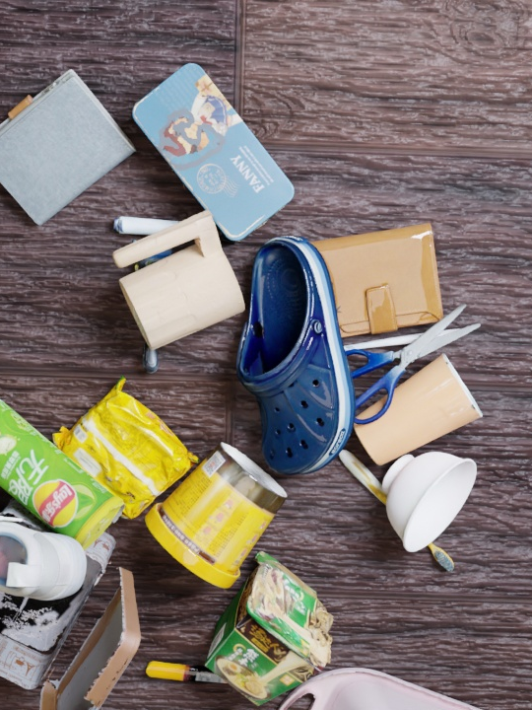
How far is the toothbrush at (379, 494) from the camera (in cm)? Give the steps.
Edge pixels: (340, 451), (454, 569)
Actual size parallel to the image plane ≈ 18.3 cm
Size in the image = √((454 - 340)² + (569 - 451)²) = 164 px
Focal length ≈ 900 px
Distance = focal length × actual size / size in the image = 900 × 18.3 / 164 = 100.4 cm
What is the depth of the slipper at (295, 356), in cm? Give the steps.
Edge pixels: (265, 242), (315, 471)
Actual size parallel to the image plane ≈ 23.9 cm
Size in the image = √((315 - 265)² + (471 - 242)²) = 234 px
Distance = focal length × actual size / size in the image = 900 × 23.9 / 234 = 91.9 cm
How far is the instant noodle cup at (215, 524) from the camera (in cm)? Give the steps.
Edge pixels: (259, 466), (177, 561)
Actual size parallel to the image plane ≈ 13.4 cm
Size in the image = √((259 - 177)² + (561 - 466)²) = 125 px
Distance = focal length × actual size / size in the image = 900 × 13.4 / 125 = 96.5 cm
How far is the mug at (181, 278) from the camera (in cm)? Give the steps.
Edge pixels: (126, 302), (228, 259)
Actual size parallel to the image plane ≈ 11.0 cm
Size in the image = √((228 - 126)² + (302 - 259)²) = 111 px
Distance = focal length × actual size / size in the image = 900 × 11.0 / 111 = 89.2 cm
